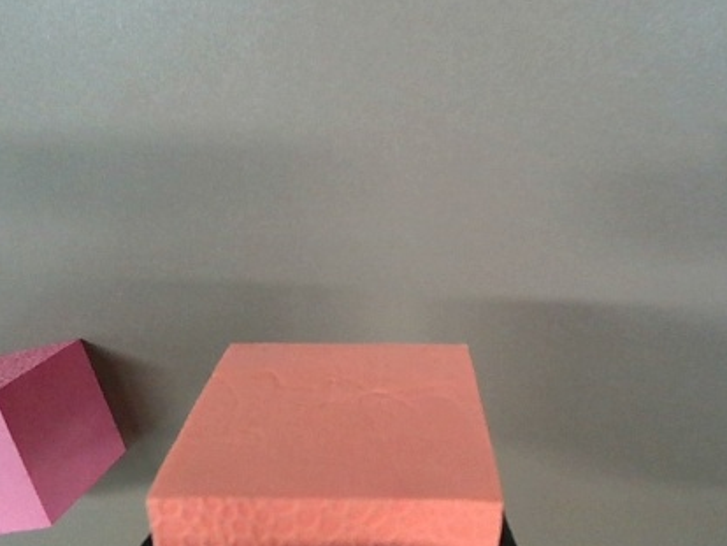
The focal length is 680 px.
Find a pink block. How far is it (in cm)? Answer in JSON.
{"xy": [0, 445], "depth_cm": 25.8}
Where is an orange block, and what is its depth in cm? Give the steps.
Location: (325, 501)
Endpoints: (150, 519), (501, 519)
Size in pixels = 501 - 150 = 351 px
True size ≈ 6.0 cm
Distance from the camera = focal length * true size / size in pixels = 680 * 6.0 / 351 = 11.6 cm
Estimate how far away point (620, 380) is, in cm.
27.4
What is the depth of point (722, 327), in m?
0.261
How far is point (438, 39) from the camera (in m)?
0.247
